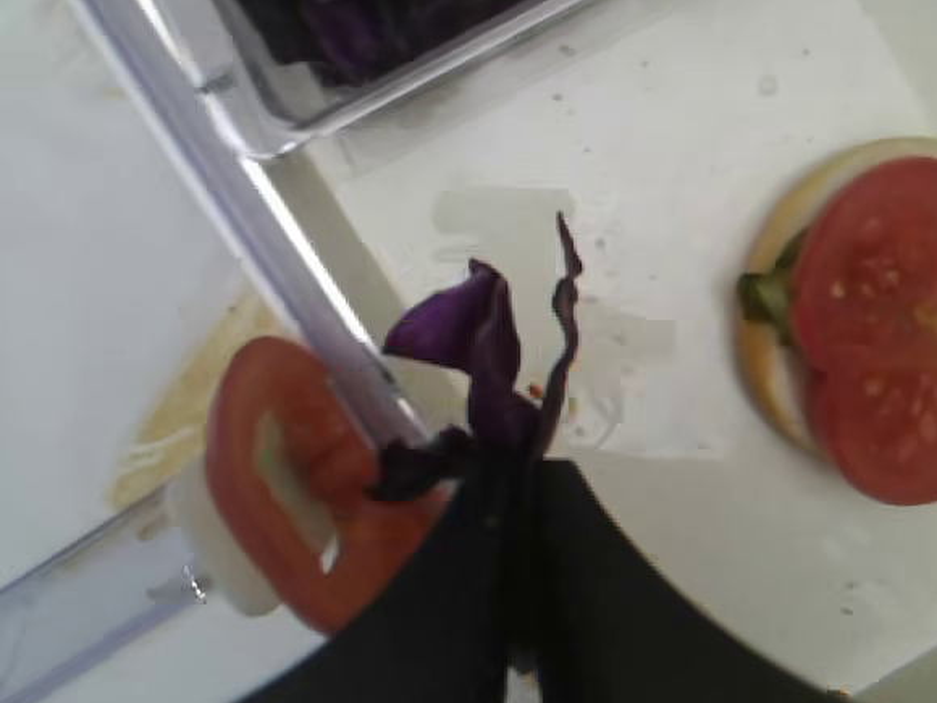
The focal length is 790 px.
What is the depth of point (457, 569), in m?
0.085
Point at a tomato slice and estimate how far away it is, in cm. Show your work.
Pixel: (889, 273)
Endpoints: (893, 160), (893, 362)
Size in pixels = 362 - 160 = 202 px
Physical size ≈ 5.0 cm
Depth = focal length × physical size / size in pixels = 790 × 5.0 / 202 = 19.6 cm
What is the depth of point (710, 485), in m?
0.234
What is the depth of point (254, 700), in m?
0.061
